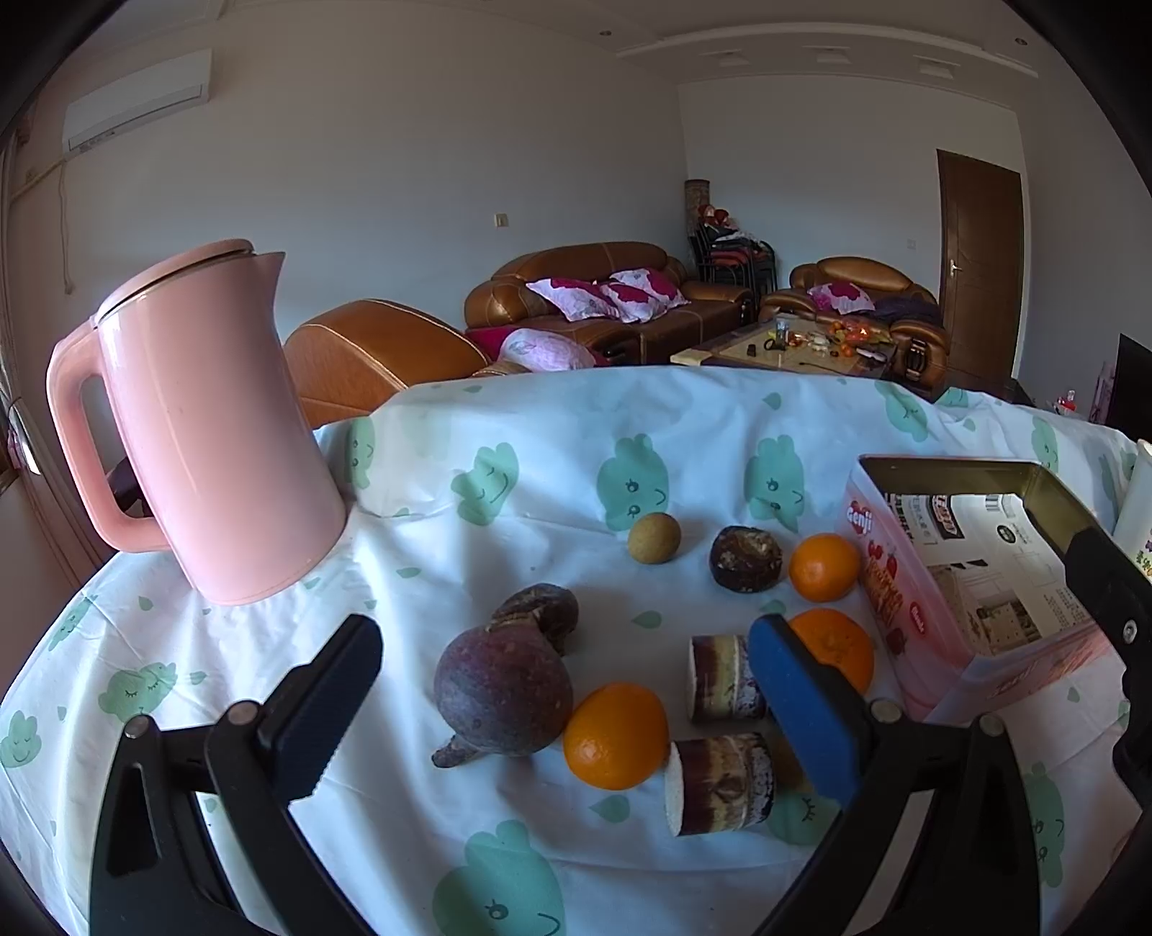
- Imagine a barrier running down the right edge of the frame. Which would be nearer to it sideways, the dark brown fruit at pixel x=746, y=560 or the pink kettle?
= the dark brown fruit
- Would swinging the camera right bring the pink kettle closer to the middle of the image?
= no
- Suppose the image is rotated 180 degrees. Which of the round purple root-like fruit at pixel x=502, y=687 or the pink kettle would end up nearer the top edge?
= the round purple root-like fruit
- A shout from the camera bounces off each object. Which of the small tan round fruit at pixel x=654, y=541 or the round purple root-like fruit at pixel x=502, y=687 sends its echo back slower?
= the small tan round fruit
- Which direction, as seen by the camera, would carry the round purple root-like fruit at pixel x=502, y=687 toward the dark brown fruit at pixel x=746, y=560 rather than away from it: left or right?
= right
